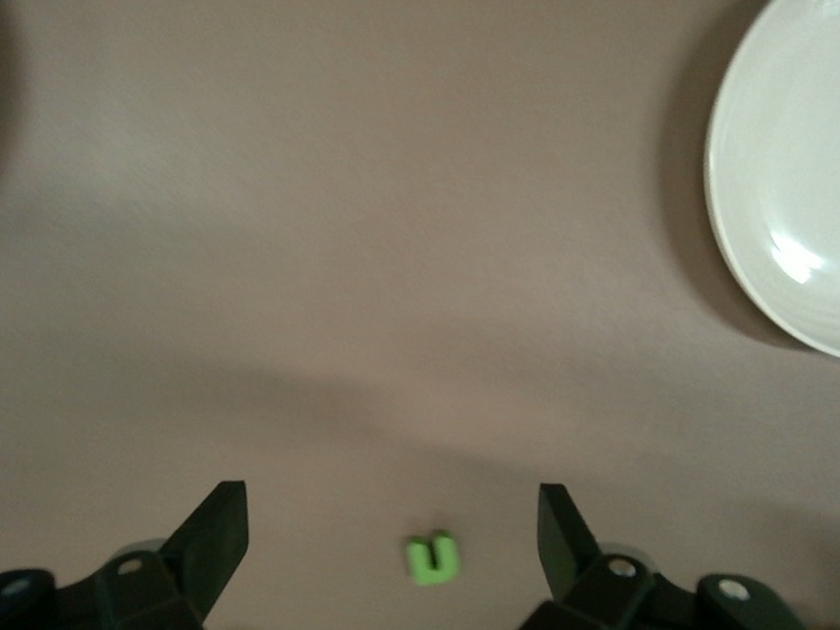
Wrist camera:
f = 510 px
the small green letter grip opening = 0.026 metres
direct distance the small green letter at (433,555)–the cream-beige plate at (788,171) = 0.262 metres
